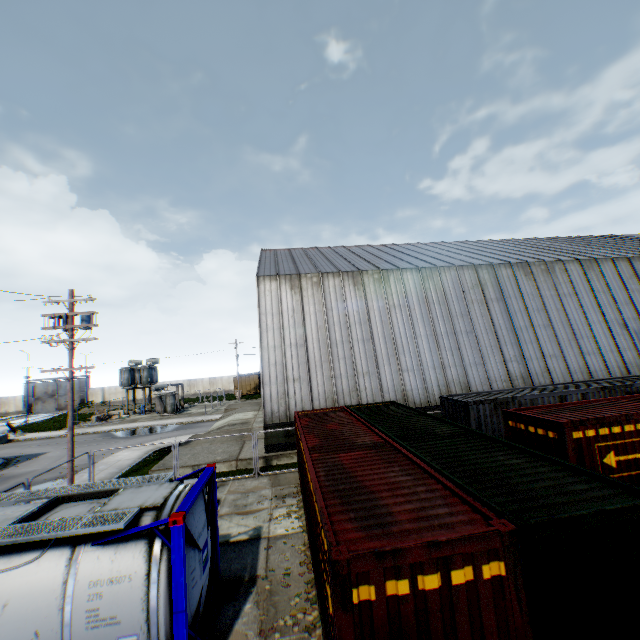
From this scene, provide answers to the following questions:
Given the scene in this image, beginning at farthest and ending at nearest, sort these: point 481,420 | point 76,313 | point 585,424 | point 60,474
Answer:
point 60,474, point 76,313, point 481,420, point 585,424

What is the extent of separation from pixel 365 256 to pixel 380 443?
21.0m

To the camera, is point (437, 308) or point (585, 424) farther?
point (437, 308)

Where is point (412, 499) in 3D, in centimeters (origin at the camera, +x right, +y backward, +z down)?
(166, -573, 321)

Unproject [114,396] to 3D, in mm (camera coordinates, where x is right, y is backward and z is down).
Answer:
(-39113, -60906, 14560)

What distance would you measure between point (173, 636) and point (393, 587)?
4.19m

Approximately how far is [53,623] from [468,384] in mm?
20569

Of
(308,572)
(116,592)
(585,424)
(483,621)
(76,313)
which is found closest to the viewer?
(483,621)

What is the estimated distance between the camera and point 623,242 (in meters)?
32.2

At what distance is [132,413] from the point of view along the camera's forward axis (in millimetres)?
45719

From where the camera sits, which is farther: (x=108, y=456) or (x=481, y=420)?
(x=108, y=456)

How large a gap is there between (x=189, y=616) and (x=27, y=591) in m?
2.69

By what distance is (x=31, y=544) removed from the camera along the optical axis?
568cm

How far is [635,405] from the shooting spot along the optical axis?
11445 millimetres

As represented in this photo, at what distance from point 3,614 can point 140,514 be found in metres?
2.16

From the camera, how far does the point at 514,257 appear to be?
26156 mm

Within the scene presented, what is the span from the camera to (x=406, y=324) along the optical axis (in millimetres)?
21531

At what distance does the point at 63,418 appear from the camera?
4509 cm

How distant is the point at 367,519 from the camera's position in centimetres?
521

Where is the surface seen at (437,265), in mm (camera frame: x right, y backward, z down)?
(8715, -23734, -4042)

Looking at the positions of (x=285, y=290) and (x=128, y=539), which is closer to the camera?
(x=128, y=539)

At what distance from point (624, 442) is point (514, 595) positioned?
884 cm

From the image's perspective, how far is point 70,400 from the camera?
49.6 feet
